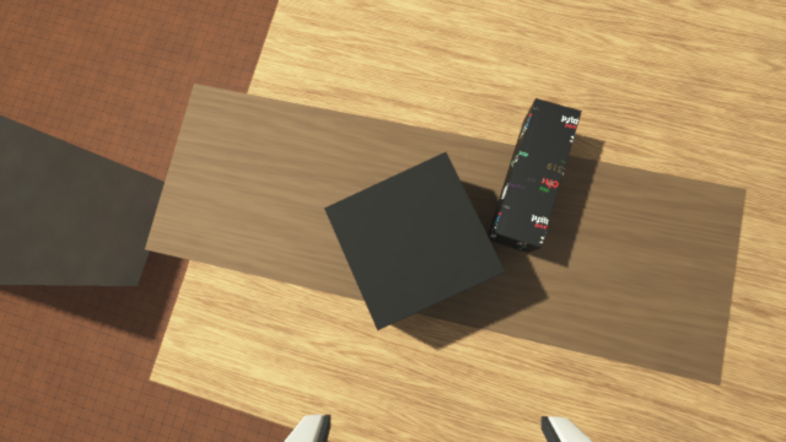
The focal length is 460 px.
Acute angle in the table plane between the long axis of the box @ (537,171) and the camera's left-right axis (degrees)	71°
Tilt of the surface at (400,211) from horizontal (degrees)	0°
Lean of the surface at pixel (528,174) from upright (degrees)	90°
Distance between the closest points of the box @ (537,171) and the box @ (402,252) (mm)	11 millimetres
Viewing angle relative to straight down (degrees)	10°
